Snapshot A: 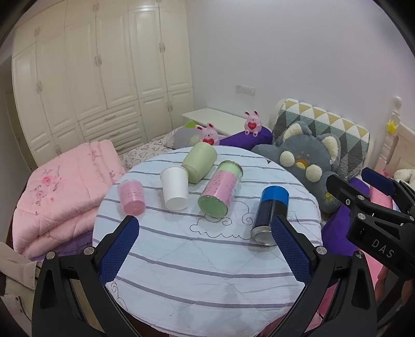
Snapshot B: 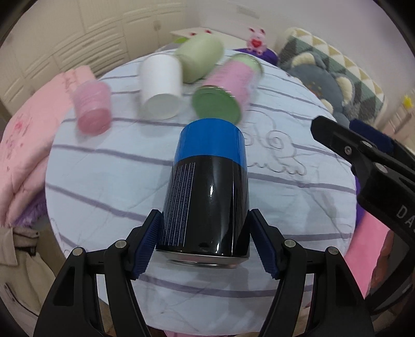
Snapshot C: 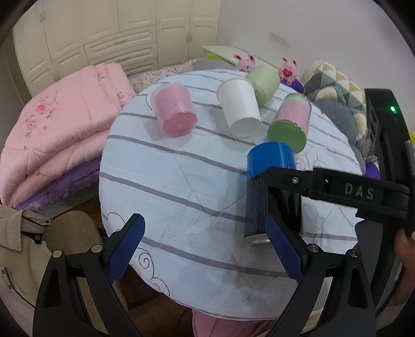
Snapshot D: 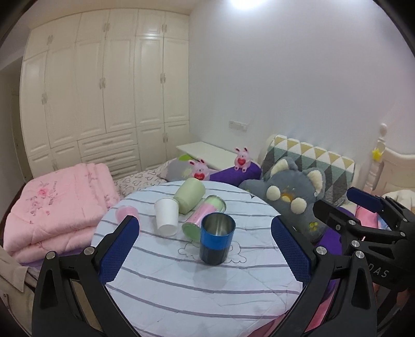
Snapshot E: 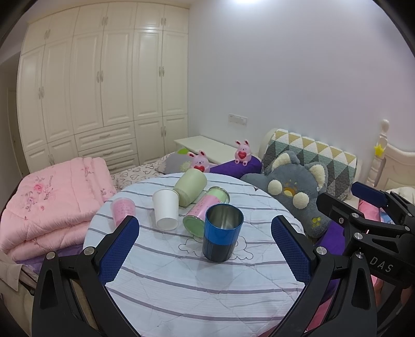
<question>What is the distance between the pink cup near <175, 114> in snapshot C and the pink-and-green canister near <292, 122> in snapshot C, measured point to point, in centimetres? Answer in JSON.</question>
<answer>{"estimate_cm": 16.8}</answer>
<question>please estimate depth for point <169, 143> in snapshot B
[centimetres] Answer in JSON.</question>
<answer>{"estimate_cm": 19.2}</answer>
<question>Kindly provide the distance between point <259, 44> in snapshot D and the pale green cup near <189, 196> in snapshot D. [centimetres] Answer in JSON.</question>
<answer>{"estimate_cm": 144.5}</answer>
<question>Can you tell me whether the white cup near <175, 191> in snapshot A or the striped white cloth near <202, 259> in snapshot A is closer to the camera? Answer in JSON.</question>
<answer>{"estimate": "striped white cloth"}</answer>
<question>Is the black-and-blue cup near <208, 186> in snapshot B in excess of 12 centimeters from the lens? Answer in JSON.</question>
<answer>{"estimate": false}</answer>
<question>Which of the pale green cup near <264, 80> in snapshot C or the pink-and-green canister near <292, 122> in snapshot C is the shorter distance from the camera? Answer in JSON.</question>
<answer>{"estimate": "pink-and-green canister"}</answer>
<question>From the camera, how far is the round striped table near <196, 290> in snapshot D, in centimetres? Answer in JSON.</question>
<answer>{"estimate_cm": 24.7}</answer>
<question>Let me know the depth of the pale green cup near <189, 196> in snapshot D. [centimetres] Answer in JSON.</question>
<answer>{"estimate_cm": 46.7}</answer>
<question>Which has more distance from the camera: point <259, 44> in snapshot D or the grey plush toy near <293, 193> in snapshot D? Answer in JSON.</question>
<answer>{"estimate": "point <259, 44> in snapshot D"}</answer>
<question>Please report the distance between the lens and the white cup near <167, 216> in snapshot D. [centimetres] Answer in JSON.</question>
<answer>{"estimate_cm": 38.4}</answer>
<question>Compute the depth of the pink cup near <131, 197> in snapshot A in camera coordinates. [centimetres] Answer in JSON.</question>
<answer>{"estimate_cm": 32.9}</answer>
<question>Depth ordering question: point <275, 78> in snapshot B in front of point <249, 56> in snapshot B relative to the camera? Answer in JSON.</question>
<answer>{"estimate": false}</answer>
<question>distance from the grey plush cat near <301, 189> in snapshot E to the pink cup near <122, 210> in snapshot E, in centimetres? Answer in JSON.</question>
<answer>{"estimate_cm": 84.1}</answer>
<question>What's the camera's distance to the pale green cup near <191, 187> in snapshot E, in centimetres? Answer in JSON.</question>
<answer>{"estimate_cm": 43.9}</answer>
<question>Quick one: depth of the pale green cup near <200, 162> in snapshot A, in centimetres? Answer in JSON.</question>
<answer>{"estimate_cm": 41.6}</answer>
